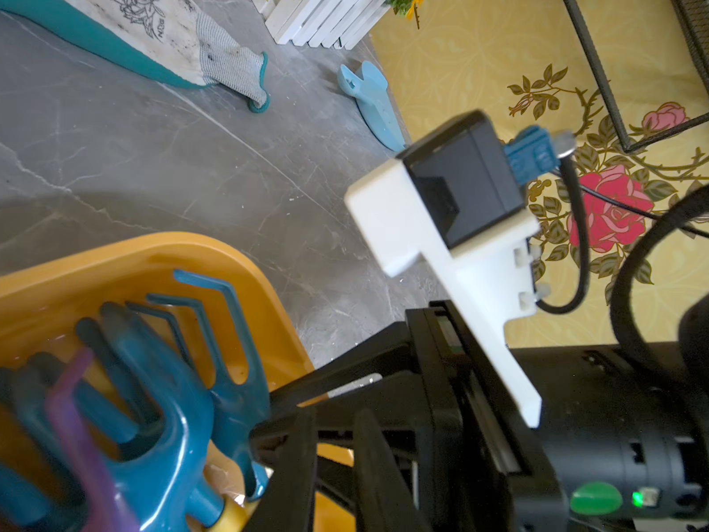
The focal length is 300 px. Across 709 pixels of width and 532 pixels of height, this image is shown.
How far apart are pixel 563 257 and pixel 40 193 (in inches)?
27.30

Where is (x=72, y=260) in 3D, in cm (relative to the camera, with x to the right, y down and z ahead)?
(-10.2, -0.2, 9.9)

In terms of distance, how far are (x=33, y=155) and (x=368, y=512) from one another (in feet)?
0.724

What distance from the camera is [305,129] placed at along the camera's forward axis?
0.338 metres

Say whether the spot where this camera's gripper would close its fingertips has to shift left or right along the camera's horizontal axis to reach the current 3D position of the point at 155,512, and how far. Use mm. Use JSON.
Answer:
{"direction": "left", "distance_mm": 72}

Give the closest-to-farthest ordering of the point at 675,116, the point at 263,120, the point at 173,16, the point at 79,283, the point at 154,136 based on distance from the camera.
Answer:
1. the point at 79,283
2. the point at 154,136
3. the point at 173,16
4. the point at 263,120
5. the point at 675,116

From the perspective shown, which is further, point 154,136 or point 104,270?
point 154,136

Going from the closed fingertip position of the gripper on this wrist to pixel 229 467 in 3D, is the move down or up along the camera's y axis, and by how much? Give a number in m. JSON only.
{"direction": "down", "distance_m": 0.059}

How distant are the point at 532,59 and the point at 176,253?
2.099 ft

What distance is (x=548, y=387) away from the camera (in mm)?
115

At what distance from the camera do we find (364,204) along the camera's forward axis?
0.083m

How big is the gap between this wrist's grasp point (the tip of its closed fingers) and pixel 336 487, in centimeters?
4.9

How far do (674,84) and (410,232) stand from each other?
0.618 metres

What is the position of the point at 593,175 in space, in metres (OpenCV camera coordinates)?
(0.395, -0.142, 0.524)

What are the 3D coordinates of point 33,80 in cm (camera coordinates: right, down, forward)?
(-18.5, -10.0, 15.3)

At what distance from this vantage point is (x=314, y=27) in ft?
1.202

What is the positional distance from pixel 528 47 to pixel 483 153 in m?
0.609

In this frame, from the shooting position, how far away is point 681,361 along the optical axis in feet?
0.381

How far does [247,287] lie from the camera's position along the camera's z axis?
15.9 cm

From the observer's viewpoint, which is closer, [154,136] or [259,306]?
[259,306]

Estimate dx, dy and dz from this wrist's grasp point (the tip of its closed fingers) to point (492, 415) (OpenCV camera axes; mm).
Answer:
(52, -3, 5)

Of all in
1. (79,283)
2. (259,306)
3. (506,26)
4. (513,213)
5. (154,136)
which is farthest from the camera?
(506,26)

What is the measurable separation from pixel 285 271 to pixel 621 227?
56.5 cm

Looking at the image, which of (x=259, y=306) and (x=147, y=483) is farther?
(x=259, y=306)

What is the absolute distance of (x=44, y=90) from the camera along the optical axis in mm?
156

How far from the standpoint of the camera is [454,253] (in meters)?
0.087

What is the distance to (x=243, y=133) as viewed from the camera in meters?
0.263
